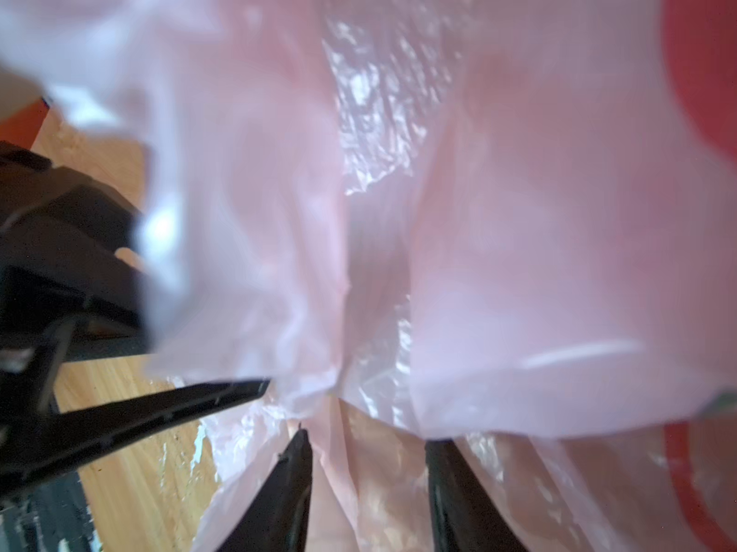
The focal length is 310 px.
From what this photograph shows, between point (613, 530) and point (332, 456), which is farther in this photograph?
point (332, 456)

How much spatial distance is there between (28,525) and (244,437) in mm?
283

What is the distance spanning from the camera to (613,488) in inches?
4.28

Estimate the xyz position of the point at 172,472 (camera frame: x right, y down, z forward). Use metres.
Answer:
(-0.135, 0.126, 0.216)

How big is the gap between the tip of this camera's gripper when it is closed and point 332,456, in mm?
74

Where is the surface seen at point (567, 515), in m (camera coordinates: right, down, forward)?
(0.073, 0.082, 0.113)

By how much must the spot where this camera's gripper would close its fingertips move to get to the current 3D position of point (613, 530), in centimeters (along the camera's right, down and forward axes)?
(8.3, 3.2, 1.1)

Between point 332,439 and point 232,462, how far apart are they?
78 mm

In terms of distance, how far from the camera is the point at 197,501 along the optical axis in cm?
20.2

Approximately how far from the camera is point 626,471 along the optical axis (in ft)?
0.35

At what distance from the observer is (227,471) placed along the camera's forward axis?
19.4 cm

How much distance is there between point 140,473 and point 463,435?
9.51 inches

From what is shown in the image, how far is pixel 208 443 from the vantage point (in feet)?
0.67

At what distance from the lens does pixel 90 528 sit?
250 millimetres

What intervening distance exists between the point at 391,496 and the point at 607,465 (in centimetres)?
8.7

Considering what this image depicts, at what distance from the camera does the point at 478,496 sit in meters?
0.07

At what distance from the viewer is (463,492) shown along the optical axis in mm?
70

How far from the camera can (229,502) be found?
0.19m

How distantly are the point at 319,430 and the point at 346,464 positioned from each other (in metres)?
0.02

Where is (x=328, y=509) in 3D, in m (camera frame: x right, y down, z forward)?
(-0.020, 0.108, 0.156)
